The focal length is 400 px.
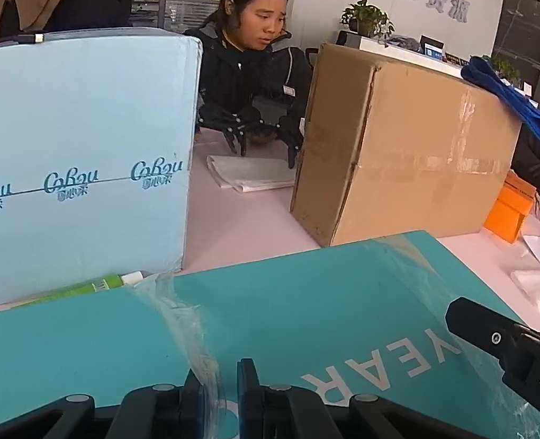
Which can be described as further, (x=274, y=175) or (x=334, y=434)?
(x=274, y=175)

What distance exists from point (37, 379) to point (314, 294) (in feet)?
0.470

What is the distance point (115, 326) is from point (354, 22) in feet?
10.335

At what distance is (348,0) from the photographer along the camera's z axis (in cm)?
386.1

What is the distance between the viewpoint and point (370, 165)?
0.499m

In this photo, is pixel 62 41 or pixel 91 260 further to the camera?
pixel 91 260

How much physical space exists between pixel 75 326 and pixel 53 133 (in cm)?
21.5

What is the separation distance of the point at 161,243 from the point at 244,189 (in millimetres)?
275

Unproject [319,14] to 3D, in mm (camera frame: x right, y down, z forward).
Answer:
(569, -2190, 3792)

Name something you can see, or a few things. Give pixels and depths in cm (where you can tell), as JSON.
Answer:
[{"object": "flat teal box lid", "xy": [305, 308], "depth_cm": 19.7}, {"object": "green tube", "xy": [78, 290]}, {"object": "taped cardboard carton", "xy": [401, 149], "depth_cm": 50.9}, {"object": "light blue foam board", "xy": [4, 176], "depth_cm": 29.9}, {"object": "orange box", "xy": [509, 208], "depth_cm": 72.3}]

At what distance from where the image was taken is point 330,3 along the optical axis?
12.468 feet

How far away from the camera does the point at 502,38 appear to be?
15.175 ft

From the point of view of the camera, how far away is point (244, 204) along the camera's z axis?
2.103 ft

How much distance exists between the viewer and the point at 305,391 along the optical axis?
9.8cm

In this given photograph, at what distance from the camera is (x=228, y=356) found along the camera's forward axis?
165 mm

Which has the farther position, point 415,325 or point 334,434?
point 415,325

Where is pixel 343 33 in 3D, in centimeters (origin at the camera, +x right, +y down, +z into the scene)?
(71.8, -175.8, 340.7)

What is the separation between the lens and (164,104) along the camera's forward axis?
0.349 metres
